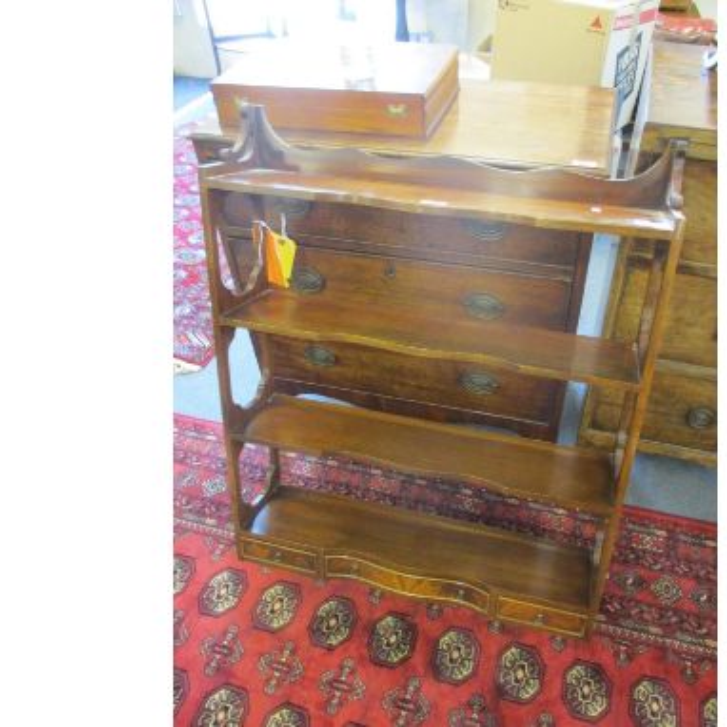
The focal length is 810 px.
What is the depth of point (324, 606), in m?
1.571
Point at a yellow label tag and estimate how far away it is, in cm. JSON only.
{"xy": [278, 255], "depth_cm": 138.8}
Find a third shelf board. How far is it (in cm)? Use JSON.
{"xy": [442, 339], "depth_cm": 137.0}
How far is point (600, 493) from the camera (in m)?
1.449
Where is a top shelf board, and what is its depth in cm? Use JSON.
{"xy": [450, 200], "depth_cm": 125.9}
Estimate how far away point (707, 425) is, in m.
1.834
